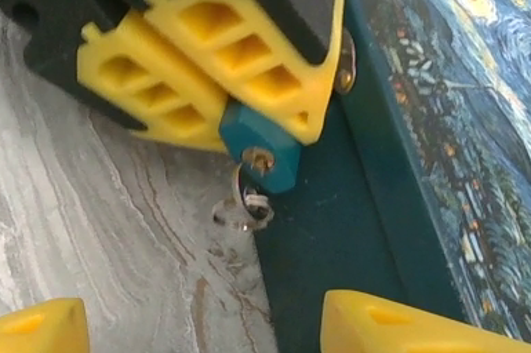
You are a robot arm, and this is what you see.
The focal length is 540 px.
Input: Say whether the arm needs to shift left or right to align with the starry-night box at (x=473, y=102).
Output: right
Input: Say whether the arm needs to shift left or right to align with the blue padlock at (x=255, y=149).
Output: right
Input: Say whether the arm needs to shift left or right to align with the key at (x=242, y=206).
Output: right
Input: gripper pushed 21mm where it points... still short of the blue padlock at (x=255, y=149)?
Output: yes
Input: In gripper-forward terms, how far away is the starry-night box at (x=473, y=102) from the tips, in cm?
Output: 6.8cm
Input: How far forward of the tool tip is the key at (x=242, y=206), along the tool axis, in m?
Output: 0.045m
